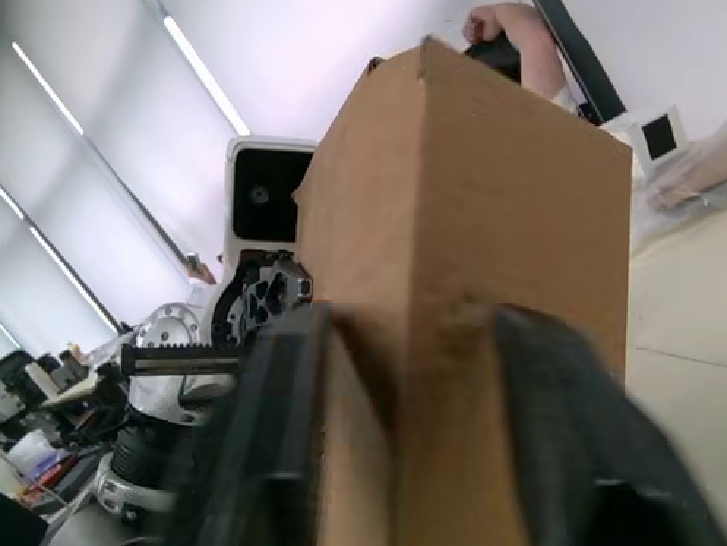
Guess how far the point at (511, 176) is from the lens. [cm] 10.6 cm
Which has the larger depth value, the point at (547, 223) or the point at (723, 379)? the point at (723, 379)
Find the distance between the point at (536, 237) and the camera. [cm] 11.0 cm
In terms of distance to the camera, which is greater: the point at (493, 18) or the point at (571, 148)? the point at (493, 18)
How far from the camera would you say the point at (394, 312) is (cm)? 9.5 cm
